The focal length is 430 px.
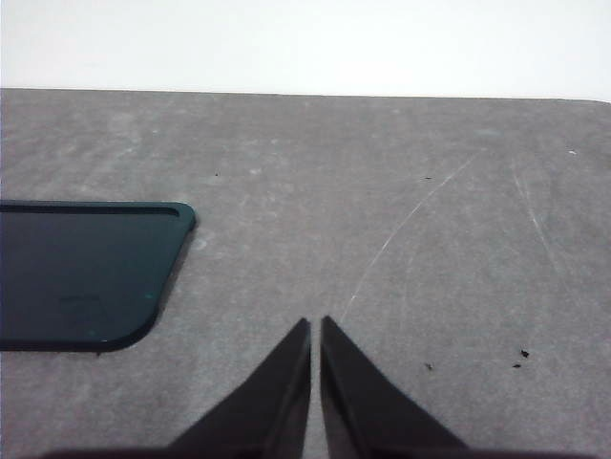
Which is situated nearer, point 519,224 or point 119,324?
point 119,324

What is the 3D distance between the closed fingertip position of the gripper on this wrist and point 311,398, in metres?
0.128

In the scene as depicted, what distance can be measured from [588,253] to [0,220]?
490mm

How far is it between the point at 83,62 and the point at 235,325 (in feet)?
1.898

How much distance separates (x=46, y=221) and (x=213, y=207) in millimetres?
138

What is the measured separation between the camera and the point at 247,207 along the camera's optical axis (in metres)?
0.401

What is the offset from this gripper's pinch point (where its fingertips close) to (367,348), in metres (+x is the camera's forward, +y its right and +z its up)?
(0.141, 0.032, -0.044)

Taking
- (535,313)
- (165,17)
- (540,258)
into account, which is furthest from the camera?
(165,17)

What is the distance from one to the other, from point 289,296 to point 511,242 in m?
0.196

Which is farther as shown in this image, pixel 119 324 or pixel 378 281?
pixel 378 281

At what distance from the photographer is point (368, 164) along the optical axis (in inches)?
18.92

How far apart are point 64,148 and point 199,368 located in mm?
374

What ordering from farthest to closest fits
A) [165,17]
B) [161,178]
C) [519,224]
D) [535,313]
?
[165,17]
[161,178]
[519,224]
[535,313]

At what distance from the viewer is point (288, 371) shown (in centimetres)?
9.0

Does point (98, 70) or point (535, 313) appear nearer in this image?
point (535, 313)

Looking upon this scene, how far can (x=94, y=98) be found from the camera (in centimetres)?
65.1

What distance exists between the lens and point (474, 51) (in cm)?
64.4

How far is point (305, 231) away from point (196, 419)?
0.182 meters

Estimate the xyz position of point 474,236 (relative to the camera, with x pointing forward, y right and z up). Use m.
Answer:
(0.368, 0.137, -0.007)

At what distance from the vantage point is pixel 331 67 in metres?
0.659

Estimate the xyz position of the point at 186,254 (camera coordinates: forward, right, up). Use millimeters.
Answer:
(338, -99, -21)

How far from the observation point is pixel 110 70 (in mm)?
664

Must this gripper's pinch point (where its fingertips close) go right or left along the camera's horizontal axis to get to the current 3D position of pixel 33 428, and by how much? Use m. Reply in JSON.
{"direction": "left", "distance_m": 0.141}

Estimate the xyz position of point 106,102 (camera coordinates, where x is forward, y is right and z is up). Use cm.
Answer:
(63.5, -30.3, 18.4)

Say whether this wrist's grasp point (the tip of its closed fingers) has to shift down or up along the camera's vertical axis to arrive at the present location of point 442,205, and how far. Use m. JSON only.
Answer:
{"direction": "up", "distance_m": 0.052}

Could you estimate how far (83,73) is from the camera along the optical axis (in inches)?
26.28

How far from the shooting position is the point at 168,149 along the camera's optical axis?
502 mm
